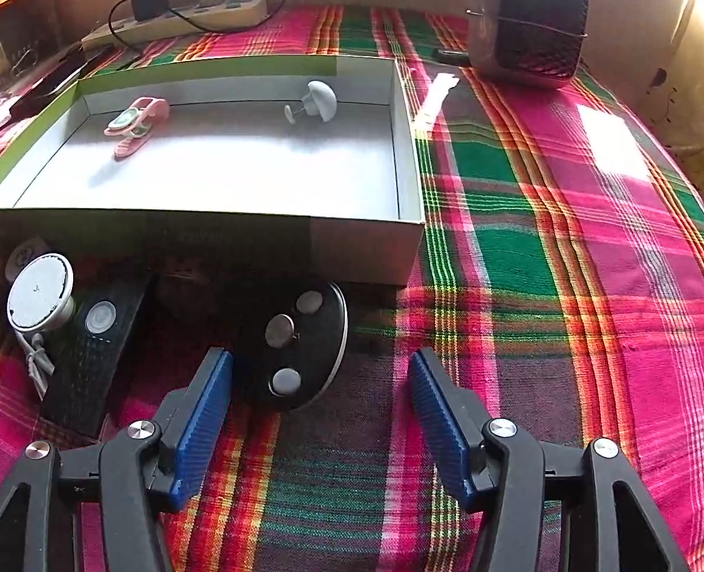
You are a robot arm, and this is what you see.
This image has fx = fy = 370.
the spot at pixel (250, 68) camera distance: 204 mm
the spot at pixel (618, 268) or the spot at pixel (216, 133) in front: The spot at pixel (618, 268)
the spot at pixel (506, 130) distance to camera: 225 mm
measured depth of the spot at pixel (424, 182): 186 mm
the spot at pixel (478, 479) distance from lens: 68 mm
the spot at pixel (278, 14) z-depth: 376 mm
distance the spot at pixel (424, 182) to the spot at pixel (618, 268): 116 mm
